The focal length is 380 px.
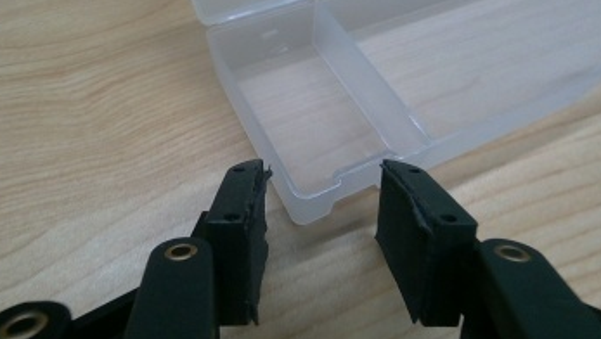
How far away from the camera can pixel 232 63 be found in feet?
0.451

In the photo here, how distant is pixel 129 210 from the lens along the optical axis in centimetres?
11.4

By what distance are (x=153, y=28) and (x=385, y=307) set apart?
137mm

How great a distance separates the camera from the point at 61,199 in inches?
4.50

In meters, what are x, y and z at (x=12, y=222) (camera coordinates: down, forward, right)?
(0.016, 0.110, -0.087)

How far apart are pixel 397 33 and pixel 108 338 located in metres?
0.146

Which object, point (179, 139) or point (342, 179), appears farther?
point (179, 139)

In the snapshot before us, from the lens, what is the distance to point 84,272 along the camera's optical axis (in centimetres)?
10.4

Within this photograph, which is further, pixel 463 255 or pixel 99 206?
pixel 99 206

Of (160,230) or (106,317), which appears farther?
(160,230)

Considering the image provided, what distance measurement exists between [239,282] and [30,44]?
5.58 inches

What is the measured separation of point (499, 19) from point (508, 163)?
73 mm

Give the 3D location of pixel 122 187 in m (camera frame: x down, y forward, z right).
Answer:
(0.006, 0.117, -0.057)

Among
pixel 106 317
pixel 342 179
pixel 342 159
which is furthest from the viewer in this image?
pixel 342 159

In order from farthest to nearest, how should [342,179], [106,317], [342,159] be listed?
[342,159]
[342,179]
[106,317]

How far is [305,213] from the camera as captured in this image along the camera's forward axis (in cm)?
10.9

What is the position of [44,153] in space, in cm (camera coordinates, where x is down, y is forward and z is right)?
(-0.6, 12.2, -8.6)

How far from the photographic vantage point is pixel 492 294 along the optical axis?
62 mm

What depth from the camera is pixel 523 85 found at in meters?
0.146

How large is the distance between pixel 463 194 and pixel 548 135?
43mm

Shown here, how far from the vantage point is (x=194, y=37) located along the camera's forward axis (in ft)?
0.498

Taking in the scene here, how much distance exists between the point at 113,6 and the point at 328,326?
0.508 ft

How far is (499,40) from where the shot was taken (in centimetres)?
15.7
